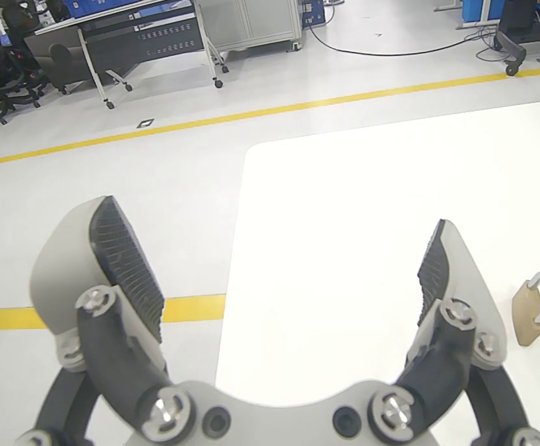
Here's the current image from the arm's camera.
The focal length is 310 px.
> Which is more close to camera, the small brass padlock seen at (533, 308) or point (256, 352)? Answer in a sentence.
The small brass padlock seen at (533, 308) is nearer the lens.
> Compute the depth of point (223, 183) in camera coordinates. Measure in feet. Tell me briefly.
5.6 feet or so.
> Less than 11 feet between the lens and point (325, 74)? Yes or no?
yes
> Point (191, 70) is how far from the camera (feet)? Answer in a sentence.
Point (191, 70) sits about 10.0 feet away.
> In terms of distance from the camera, by what margin does point (438, 98) exceed point (338, 315) (feet)? Answer in a sentence.
Point (438, 98) is farther by 4.9 feet.
